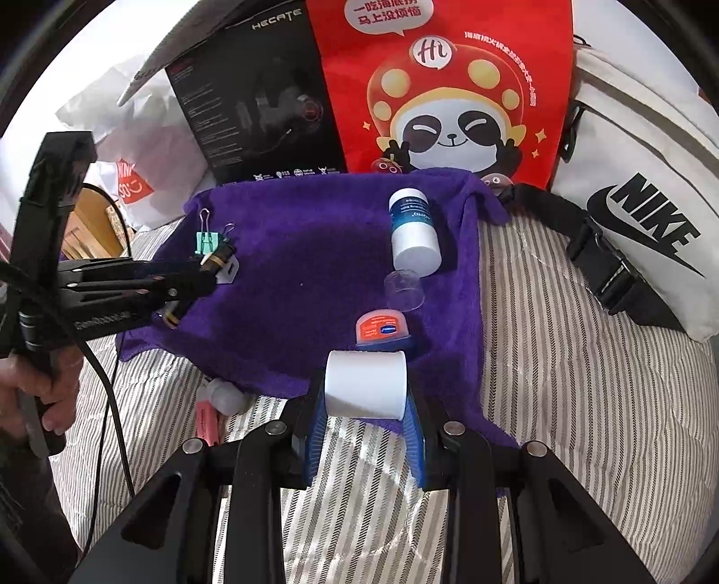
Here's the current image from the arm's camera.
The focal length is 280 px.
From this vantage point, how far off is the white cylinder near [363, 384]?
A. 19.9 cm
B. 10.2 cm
B.
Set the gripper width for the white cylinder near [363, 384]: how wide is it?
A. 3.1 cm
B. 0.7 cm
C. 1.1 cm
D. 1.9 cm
A.
